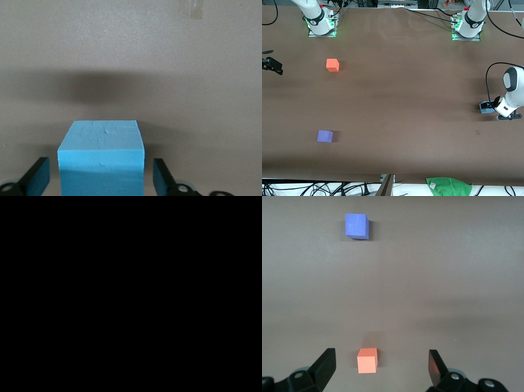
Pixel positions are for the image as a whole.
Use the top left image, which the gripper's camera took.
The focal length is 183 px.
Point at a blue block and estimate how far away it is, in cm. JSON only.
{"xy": [101, 159], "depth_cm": 12.5}
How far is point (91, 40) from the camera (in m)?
0.16
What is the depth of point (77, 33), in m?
0.16
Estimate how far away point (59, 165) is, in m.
0.12
